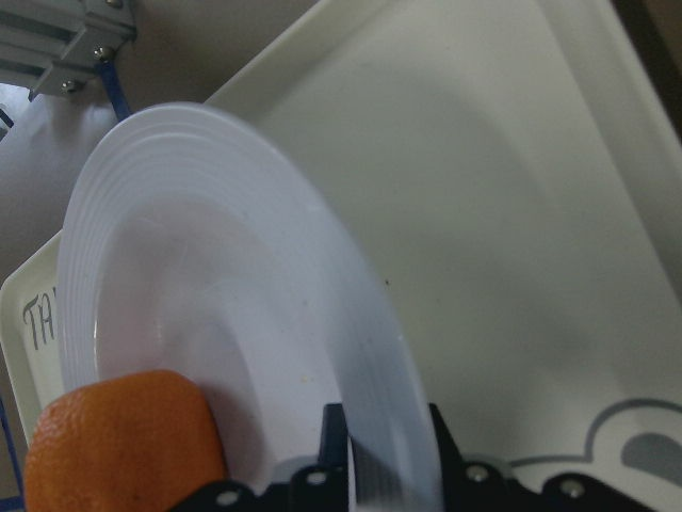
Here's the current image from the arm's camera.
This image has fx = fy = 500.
gripper tip distance to the orange	9.7 cm
the white round plate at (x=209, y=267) distance from fingertips	10.0 cm
